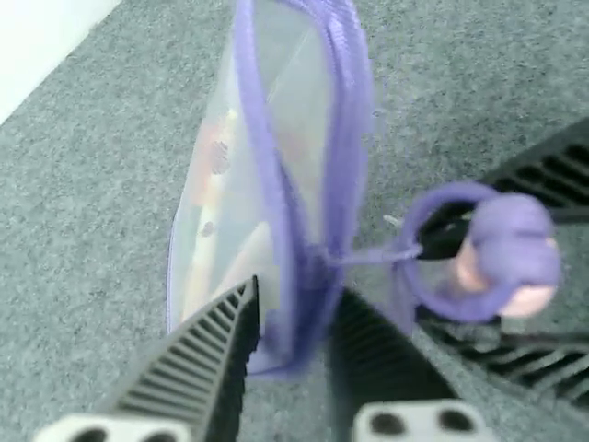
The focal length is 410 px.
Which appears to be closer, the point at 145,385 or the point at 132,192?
the point at 145,385

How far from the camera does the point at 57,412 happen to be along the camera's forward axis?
27.8cm

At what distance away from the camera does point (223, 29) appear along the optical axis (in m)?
0.378

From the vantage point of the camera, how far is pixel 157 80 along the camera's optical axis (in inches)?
14.68

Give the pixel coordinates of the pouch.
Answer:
[267,175]

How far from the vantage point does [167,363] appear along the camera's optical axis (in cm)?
9.0

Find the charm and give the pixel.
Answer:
(506, 262)

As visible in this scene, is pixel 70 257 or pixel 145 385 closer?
pixel 145 385

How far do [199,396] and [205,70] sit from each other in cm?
33.4

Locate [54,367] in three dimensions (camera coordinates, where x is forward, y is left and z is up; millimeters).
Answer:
(291, 167, -101)

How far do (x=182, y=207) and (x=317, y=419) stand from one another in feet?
0.570

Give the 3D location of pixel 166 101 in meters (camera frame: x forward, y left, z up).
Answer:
(0.361, 0.111, 0.105)

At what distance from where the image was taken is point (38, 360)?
11.66 inches

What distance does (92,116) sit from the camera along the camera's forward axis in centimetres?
37.4

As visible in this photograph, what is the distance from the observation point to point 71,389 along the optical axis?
28.3 cm

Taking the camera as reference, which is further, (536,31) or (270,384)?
(536,31)

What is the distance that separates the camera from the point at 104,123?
0.368m

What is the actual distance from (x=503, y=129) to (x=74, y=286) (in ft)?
1.075

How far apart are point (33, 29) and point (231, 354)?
1.371 ft
